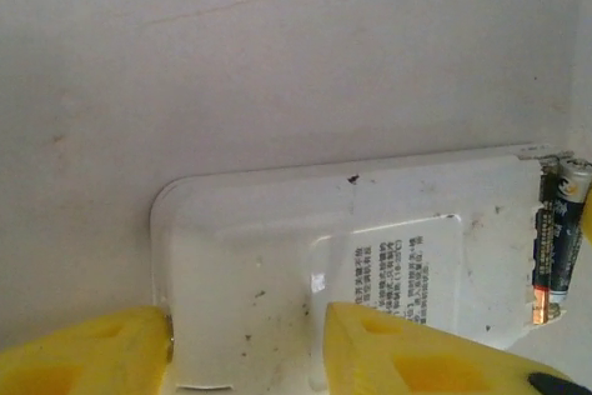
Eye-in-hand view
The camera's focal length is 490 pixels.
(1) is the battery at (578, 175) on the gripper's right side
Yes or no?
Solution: Yes
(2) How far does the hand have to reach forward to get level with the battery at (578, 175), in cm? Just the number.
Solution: 4.4
